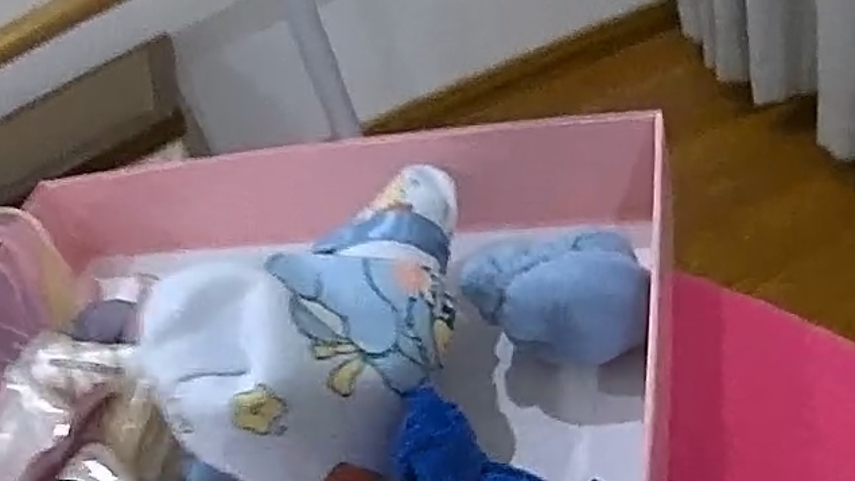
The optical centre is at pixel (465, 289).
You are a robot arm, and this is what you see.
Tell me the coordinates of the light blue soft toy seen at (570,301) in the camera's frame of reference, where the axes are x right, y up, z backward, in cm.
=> (3.2, -1.2, -23.5)
